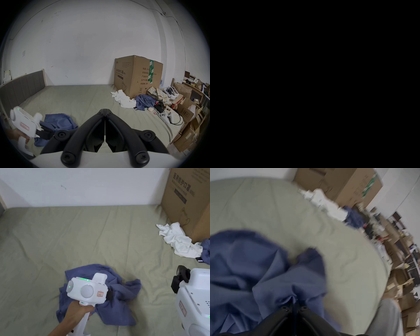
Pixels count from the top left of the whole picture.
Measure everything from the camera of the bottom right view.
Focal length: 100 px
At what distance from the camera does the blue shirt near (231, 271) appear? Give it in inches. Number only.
5.3
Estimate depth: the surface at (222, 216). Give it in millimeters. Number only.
206
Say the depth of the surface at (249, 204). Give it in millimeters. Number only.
298
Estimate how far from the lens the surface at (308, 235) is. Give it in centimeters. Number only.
33.4
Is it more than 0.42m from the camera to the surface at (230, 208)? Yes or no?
No
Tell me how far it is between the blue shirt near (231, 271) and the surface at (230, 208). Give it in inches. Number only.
10.6
